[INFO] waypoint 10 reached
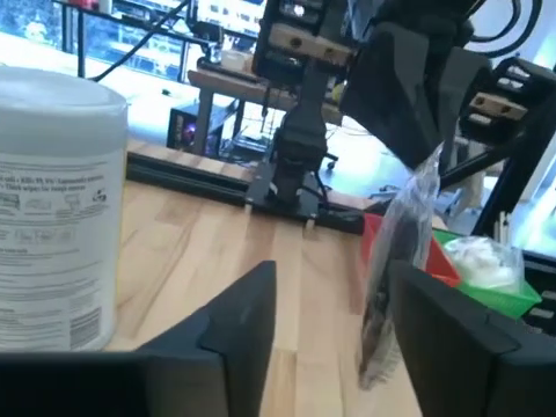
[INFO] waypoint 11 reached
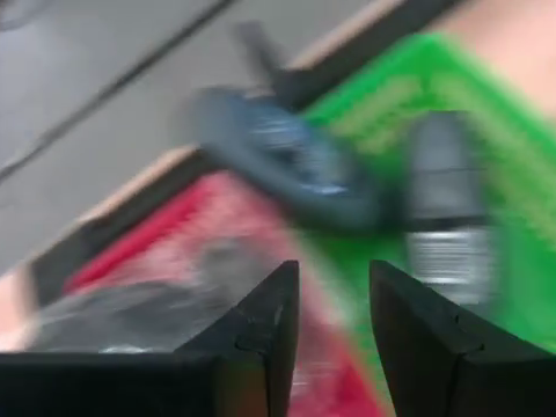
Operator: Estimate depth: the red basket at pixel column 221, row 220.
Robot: 19.8 cm
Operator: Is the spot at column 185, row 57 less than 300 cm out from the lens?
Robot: yep
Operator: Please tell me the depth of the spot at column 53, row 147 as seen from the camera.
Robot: 182.7 cm
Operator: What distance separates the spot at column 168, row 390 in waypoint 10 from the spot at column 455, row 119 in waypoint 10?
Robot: 19.7 cm
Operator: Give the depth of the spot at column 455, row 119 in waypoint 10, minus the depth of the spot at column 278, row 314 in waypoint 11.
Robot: 12.1 cm
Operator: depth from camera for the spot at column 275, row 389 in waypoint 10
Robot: 33.7 cm
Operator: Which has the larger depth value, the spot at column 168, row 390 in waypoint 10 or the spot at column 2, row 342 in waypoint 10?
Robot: the spot at column 2, row 342 in waypoint 10
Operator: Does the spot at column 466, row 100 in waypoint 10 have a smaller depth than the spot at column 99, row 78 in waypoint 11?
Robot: yep
